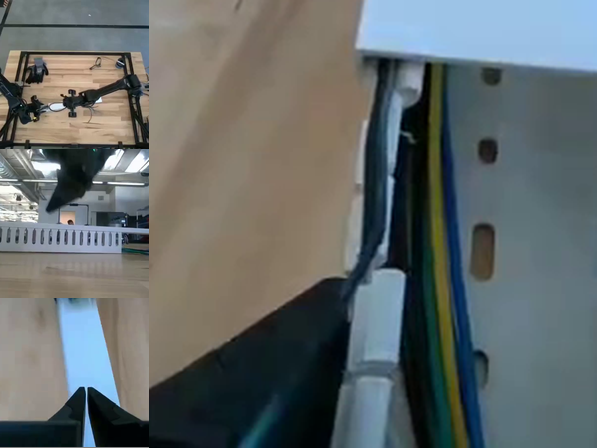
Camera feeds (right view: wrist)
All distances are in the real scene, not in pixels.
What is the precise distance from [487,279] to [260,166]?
64mm

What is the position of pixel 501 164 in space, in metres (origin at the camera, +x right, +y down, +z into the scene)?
(0.029, -0.014, 0.144)

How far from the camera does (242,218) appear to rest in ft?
0.508

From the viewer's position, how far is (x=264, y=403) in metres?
0.065

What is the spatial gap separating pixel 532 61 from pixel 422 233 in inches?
1.63

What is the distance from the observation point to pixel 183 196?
0.516ft

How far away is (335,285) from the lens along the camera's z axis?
98 millimetres

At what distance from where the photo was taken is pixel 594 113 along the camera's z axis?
14.9cm

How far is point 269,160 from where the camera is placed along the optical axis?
16.1 cm

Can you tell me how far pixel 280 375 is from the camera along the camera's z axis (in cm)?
7.0

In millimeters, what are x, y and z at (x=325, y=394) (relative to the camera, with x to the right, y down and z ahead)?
(-6, 22, 86)

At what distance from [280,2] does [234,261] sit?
78 mm

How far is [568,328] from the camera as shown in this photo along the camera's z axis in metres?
0.130

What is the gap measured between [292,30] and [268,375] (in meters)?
0.129

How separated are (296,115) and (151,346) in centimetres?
6.6

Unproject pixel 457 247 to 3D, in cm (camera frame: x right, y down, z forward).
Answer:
(1.7, 0.5, 12.7)

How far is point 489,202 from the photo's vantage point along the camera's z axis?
0.460 feet
